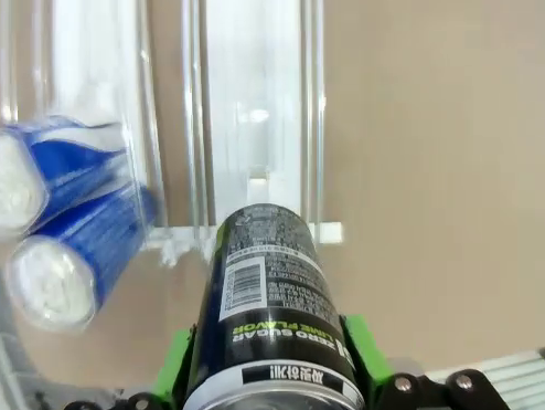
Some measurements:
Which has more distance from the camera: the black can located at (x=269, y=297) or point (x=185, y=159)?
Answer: point (x=185, y=159)
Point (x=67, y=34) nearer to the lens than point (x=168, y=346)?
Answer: yes
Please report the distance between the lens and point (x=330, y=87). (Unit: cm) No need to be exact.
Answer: 28 cm
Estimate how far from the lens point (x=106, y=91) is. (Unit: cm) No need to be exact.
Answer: 27 cm
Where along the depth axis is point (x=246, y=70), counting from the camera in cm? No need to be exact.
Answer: 27 cm
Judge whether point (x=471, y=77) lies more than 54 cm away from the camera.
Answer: no
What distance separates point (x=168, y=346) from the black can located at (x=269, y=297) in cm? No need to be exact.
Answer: 25 cm
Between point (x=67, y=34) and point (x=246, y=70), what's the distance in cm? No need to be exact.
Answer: 14 cm
